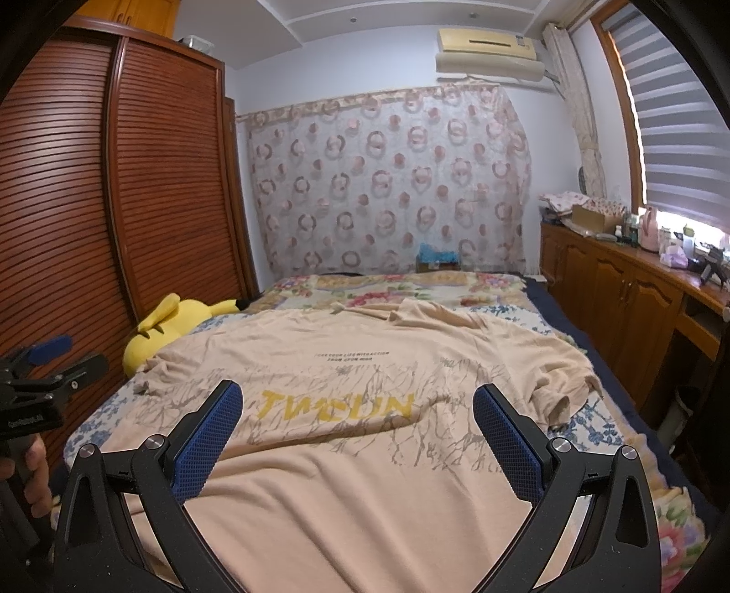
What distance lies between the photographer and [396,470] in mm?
201

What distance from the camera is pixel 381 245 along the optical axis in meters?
2.190

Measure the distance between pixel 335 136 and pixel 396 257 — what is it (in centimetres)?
109.5

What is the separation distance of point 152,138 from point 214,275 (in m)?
0.709

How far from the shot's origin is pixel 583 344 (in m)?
0.733

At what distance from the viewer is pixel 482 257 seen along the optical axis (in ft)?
6.688

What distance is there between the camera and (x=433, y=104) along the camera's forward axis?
1.694 m

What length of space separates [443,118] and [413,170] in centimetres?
49.6

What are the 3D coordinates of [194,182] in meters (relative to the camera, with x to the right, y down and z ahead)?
(-0.732, -0.539, 1.037)

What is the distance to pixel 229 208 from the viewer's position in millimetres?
1305

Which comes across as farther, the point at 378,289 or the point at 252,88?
the point at 252,88

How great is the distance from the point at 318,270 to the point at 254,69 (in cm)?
202.5

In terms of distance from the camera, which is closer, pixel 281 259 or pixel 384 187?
pixel 384 187

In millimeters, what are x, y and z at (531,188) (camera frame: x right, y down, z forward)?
(1372, -893, 1769)

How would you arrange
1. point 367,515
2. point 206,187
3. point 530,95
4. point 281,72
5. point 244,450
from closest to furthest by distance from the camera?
point 367,515 → point 244,450 → point 206,187 → point 530,95 → point 281,72

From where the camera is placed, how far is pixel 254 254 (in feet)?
7.859

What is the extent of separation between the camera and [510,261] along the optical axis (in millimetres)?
1989

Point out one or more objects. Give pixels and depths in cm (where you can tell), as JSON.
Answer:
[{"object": "curtain", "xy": [388, 182], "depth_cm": 200.7}, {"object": "wooden cabinet", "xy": [639, 301]}]
